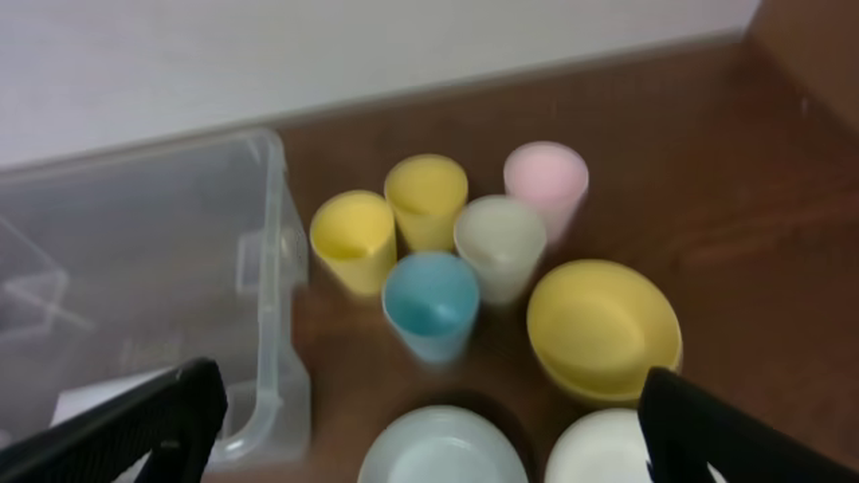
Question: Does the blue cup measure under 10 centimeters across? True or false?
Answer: true

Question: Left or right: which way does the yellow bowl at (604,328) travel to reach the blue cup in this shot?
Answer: left

